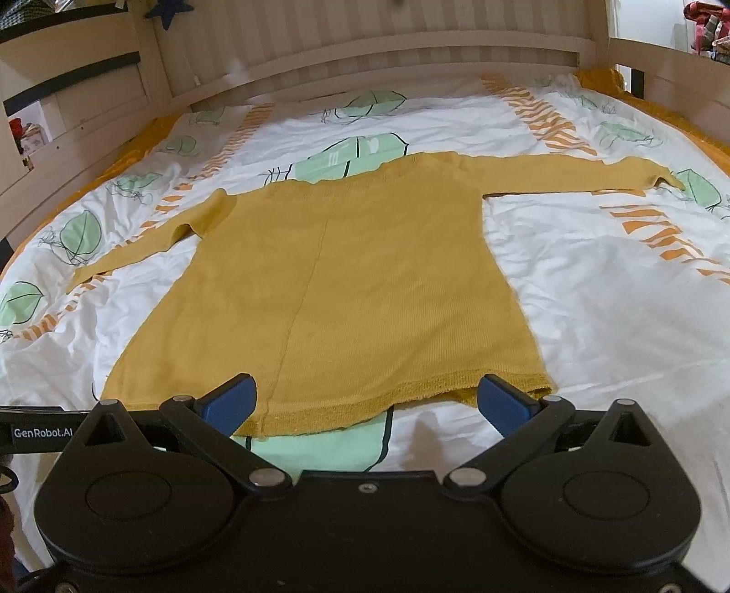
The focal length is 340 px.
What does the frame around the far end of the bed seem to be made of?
Painted wood, it seems
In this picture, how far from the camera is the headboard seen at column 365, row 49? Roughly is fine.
Looks like 102 centimeters.
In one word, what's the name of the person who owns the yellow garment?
Unknown
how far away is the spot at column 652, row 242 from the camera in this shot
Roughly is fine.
Estimated at 26 centimeters.
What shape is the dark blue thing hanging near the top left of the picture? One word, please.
Star
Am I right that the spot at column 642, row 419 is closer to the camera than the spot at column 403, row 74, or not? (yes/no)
yes
